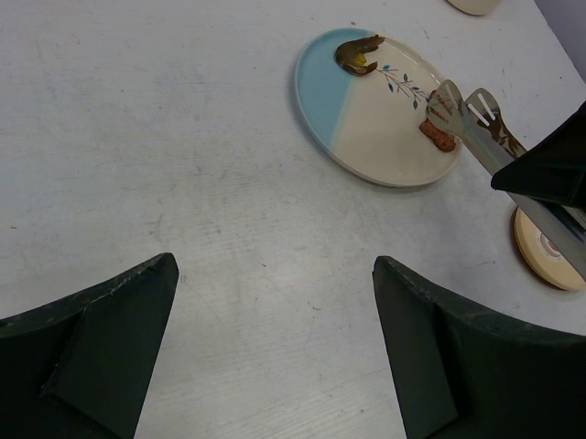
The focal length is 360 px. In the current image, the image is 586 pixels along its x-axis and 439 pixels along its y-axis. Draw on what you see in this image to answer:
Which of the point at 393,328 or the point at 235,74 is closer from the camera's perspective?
the point at 393,328

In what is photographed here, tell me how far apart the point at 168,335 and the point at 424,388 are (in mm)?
213

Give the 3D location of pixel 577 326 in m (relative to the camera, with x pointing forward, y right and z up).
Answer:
(0.378, 0.309, -0.110)

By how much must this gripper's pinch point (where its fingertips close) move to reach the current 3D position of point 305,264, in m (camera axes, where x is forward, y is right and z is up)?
(0.165, 0.022, -0.020)

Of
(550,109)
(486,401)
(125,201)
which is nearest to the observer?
(486,401)

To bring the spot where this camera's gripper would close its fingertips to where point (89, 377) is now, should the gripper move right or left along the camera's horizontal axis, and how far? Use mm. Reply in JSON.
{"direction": "left", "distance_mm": 43}

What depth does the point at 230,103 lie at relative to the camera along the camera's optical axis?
0.352 meters

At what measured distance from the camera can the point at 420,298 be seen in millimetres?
97

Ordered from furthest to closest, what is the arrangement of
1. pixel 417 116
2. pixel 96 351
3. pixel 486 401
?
pixel 417 116 > pixel 96 351 > pixel 486 401

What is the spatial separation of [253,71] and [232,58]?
2.5cm

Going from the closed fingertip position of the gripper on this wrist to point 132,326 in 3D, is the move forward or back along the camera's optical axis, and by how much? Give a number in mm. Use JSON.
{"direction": "back", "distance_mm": 39}

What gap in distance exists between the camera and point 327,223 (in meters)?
0.335

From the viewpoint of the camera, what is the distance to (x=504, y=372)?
5.9cm

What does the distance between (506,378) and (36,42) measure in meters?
0.408

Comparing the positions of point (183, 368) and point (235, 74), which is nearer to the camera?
point (183, 368)

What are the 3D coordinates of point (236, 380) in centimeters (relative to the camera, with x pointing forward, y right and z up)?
(26.6, -3.7, -11.8)

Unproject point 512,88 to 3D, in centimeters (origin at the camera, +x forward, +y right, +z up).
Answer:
(49.7, 31.6, 18.8)

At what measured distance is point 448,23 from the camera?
0.508 m

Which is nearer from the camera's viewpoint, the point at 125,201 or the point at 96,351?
the point at 96,351

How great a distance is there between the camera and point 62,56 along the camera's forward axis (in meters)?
0.318

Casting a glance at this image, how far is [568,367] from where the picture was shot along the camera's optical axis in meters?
0.047

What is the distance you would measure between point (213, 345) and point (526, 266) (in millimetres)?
340

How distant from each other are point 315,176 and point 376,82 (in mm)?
151

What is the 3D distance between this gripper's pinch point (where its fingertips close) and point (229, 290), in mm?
149

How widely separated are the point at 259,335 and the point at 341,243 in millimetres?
112

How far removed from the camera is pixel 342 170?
14.26 inches

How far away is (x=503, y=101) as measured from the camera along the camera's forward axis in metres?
0.480
